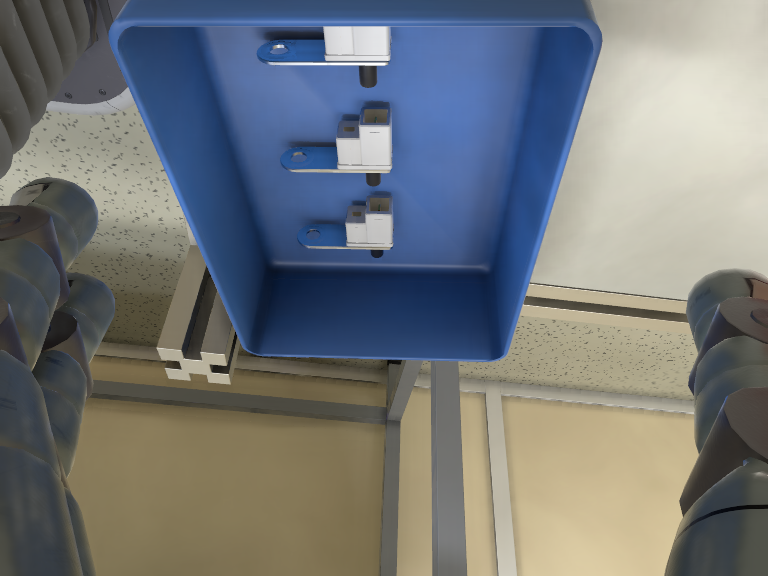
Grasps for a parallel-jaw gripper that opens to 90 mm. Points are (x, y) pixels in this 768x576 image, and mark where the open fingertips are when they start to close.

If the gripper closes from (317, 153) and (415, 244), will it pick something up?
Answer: No

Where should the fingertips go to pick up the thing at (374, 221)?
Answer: [[293, 201], [447, 204]]

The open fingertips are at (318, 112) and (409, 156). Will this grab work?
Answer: Yes

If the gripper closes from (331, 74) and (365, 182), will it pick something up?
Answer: Yes

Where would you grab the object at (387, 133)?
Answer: [[349, 69], [359, 180]]

